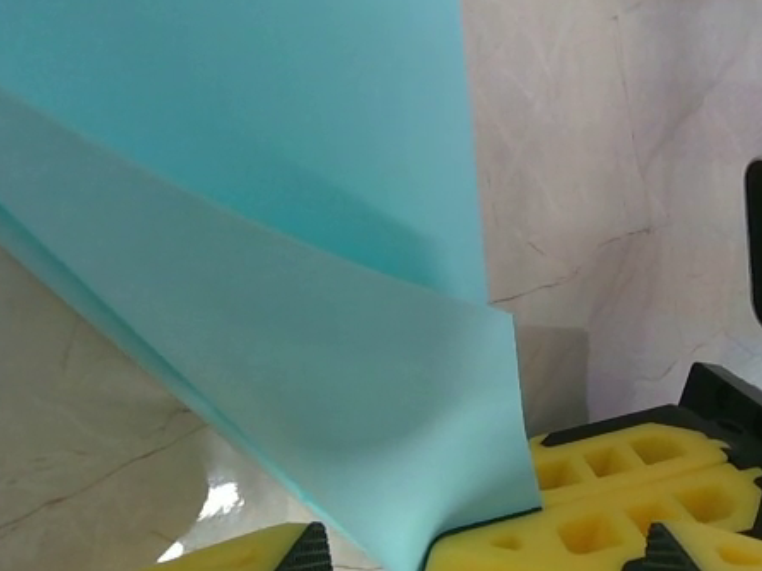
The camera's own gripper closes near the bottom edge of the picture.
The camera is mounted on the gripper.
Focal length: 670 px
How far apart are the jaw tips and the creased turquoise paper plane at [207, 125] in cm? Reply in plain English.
Distance from the fingertips to the creased turquoise paper plane at [207, 125]: 6.8 cm.
